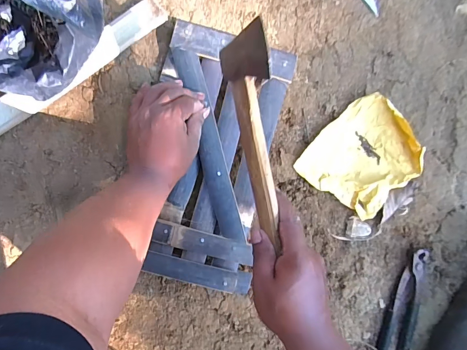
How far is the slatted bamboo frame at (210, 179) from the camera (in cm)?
44.4
